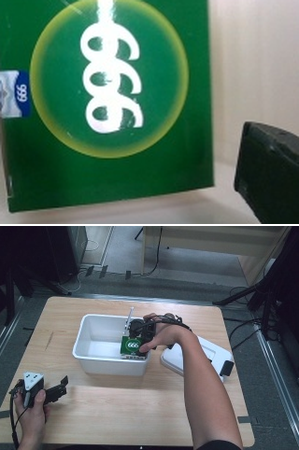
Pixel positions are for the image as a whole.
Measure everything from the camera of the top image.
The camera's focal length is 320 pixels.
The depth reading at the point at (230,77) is 0.21 m.
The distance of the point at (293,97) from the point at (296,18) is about 0.05 m.
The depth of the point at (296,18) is 0.23 m.
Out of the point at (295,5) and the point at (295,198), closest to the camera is the point at (295,198).
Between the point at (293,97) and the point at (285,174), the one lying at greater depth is the point at (293,97).
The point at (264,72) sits 0.22 m from the camera.
